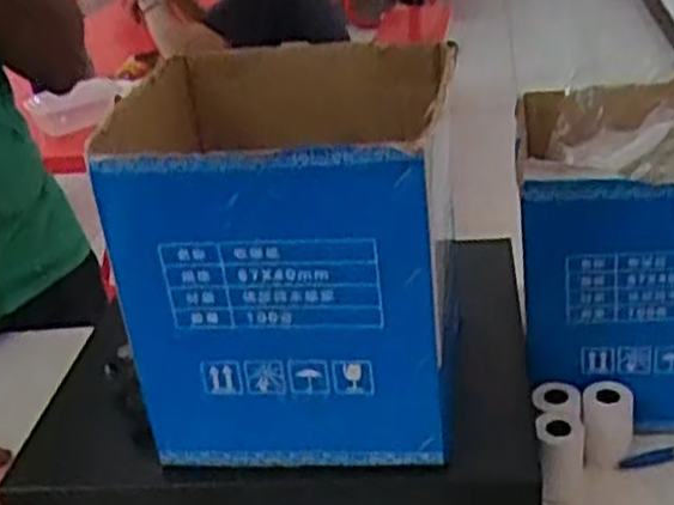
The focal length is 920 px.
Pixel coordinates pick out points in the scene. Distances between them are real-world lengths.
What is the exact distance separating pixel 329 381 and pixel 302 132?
8.32 inches

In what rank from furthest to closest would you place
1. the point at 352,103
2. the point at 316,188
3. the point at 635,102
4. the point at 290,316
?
the point at 635,102, the point at 352,103, the point at 290,316, the point at 316,188

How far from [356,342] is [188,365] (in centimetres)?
10.9

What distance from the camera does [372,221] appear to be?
1.667 ft

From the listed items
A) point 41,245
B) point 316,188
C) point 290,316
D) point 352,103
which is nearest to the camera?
point 316,188

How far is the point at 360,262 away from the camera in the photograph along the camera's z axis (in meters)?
0.528

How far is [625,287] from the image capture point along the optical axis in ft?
2.189

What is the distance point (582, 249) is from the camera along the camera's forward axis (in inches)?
26.08

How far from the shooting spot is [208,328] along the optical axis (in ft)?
1.863

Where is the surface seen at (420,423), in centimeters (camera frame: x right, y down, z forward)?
(5.3, 10.8, 58.2)

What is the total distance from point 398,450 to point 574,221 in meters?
0.206

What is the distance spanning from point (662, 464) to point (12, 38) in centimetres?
76.4

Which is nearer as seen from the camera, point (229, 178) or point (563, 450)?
point (229, 178)

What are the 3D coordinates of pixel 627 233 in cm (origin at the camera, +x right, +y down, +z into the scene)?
(20.5, -1.3, 63.9)

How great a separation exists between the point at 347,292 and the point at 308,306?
0.091ft

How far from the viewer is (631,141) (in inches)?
27.86

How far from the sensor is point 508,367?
0.695 metres

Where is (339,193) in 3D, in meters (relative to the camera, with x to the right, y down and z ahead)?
(0.001, -0.032, 0.502)

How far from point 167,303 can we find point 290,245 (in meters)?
0.090

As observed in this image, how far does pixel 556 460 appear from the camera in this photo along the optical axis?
26.47 inches

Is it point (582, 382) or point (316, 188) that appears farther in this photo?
point (582, 382)

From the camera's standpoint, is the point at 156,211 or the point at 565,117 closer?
the point at 156,211

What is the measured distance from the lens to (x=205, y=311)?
0.564 metres
